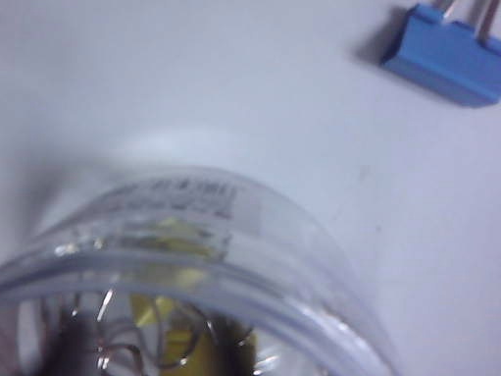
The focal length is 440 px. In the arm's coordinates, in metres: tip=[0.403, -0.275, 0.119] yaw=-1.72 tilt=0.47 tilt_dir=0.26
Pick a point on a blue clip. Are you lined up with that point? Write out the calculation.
Blue clip: pixel (440, 55)
Where the gripper would land: (186, 266)
Gap right in the picture: about 0.060 m
Gap up in the picture: about 0.059 m
Picture right, in the arm's axes = (cos(yaw), sin(yaw)) = (cos(-1.72), sin(-1.72)) = (-0.149, -0.989)
Picture up, in the arm's axes = (-sin(yaw), cos(yaw)) = (0.989, -0.149)
Move = gap right * picture right + gap up * picture up = 0.060 * (-0.149, -0.989) + 0.059 * (0.989, -0.149) = (0.049, -0.068) m
Target = tip + move = (0.403, -0.275) + (0.049, -0.068) = (0.452, -0.343) m
Distance to move = sqrt(0.049^2 + (-0.068)^2) = 0.084 m
Lined up (within 0.02 m)? 0.084 >= 0.02, so no
